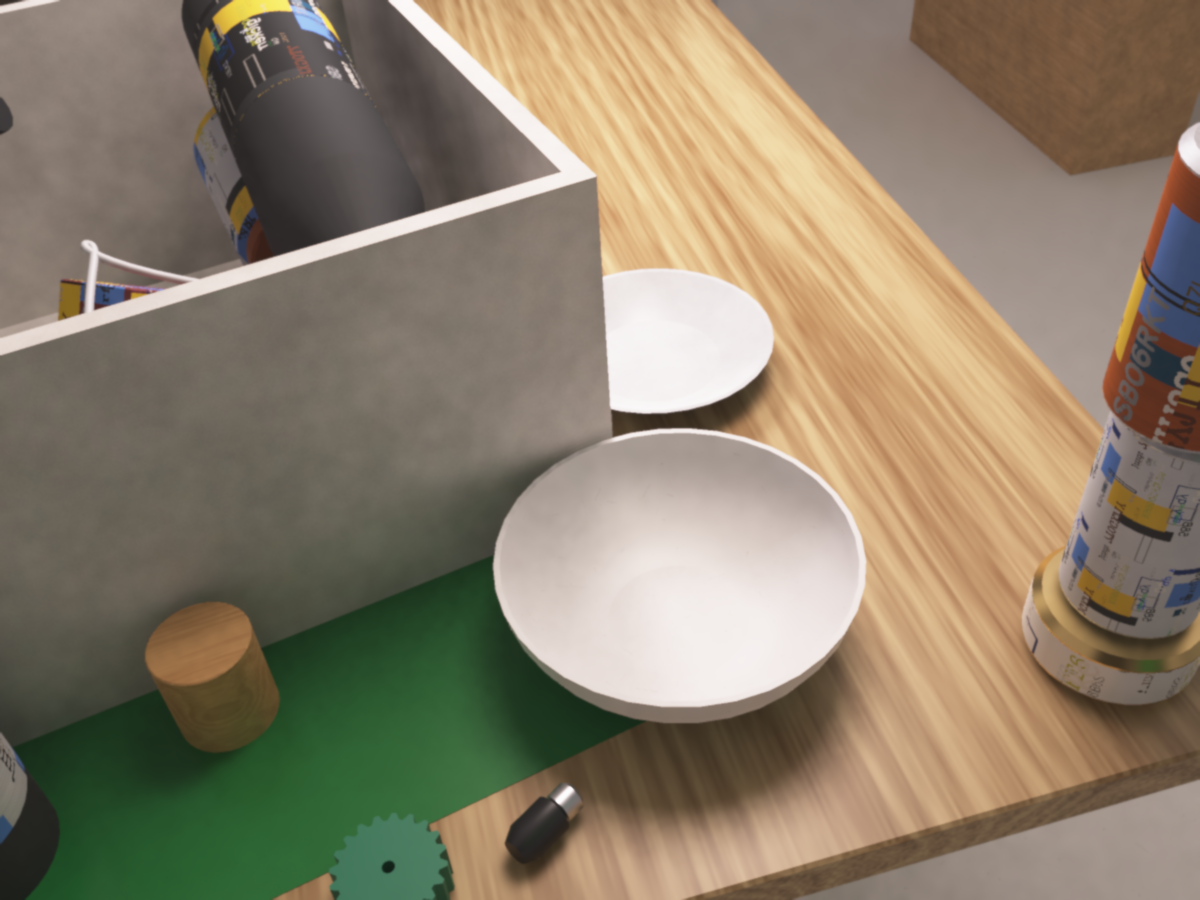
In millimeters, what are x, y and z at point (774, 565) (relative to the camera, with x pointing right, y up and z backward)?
(95, -63, -625)

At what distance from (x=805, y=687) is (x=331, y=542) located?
10.05 inches

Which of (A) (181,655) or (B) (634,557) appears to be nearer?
(A) (181,655)

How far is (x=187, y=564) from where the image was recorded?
56.0 cm

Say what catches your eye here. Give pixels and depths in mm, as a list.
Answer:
- plate (680, 339): 792 mm
- can (1136, 538): 507 mm

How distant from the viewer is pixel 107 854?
532 mm

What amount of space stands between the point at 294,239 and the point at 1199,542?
458 mm

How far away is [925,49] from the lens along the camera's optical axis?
10.429 feet

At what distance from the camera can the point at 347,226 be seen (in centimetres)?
58.4

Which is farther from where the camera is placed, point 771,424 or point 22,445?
point 771,424

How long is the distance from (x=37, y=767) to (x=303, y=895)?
0.534 ft

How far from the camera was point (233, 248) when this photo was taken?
89.3cm

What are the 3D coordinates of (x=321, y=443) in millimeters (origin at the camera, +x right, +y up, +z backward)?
(-135, 3, -553)

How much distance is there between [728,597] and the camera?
24.41 inches

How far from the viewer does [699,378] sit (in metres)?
0.760

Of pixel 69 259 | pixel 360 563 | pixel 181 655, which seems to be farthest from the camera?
pixel 69 259

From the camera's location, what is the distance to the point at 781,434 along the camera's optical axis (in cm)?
72.1

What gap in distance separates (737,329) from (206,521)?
385 mm
